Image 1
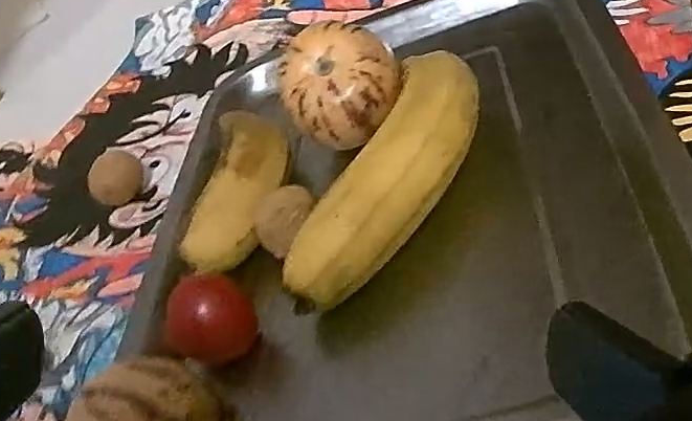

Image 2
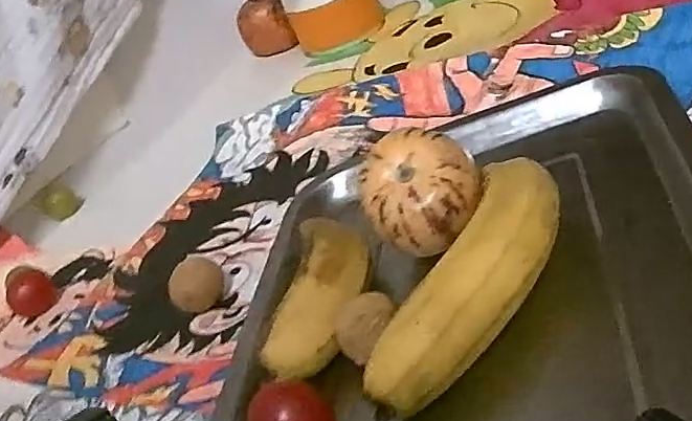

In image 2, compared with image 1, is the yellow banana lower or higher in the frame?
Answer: Lower.
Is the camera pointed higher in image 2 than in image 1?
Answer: Yes.
